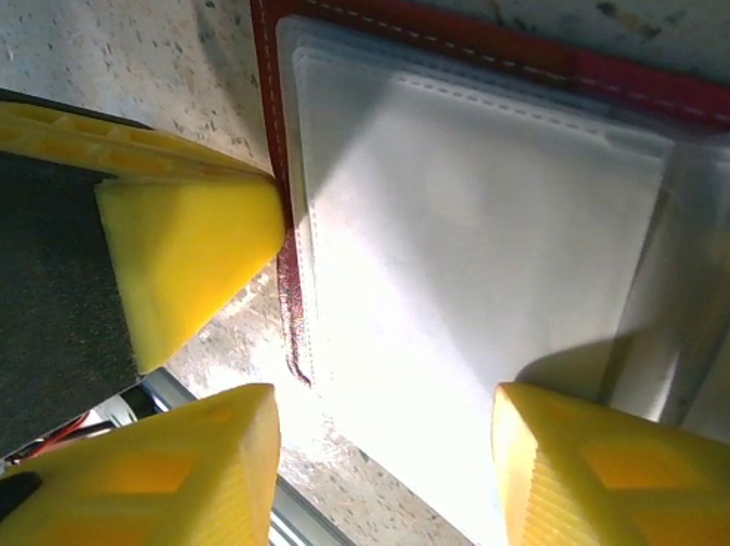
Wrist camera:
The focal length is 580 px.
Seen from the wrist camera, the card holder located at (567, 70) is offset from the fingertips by 2.1 centimetres to the right.
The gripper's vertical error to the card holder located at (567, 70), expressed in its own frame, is 5.6 centimetres up.
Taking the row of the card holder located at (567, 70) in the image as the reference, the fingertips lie below it.
